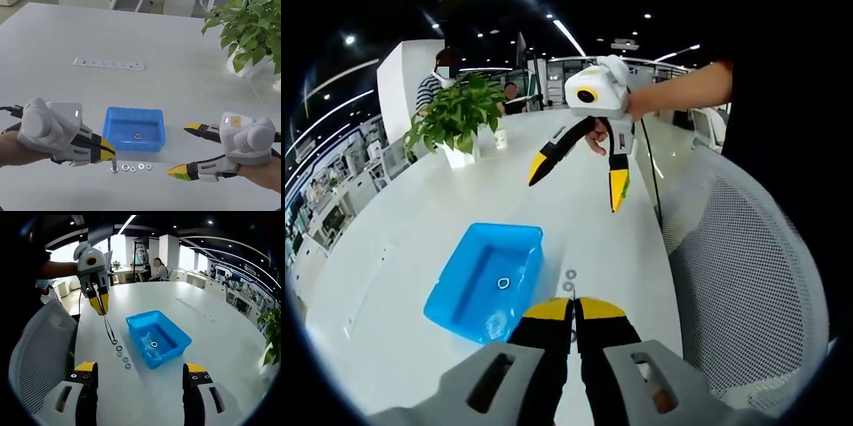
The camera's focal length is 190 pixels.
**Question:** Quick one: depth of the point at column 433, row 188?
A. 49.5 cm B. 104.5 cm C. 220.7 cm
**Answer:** A

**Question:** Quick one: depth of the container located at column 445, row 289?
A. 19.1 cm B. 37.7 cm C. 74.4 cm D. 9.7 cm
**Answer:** A

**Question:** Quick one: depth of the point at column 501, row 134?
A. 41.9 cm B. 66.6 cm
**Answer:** B

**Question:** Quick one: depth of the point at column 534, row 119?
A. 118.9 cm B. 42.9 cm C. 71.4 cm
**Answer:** A

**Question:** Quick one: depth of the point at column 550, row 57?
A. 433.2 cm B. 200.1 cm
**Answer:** A

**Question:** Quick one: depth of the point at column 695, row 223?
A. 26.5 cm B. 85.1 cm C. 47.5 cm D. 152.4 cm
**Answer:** A

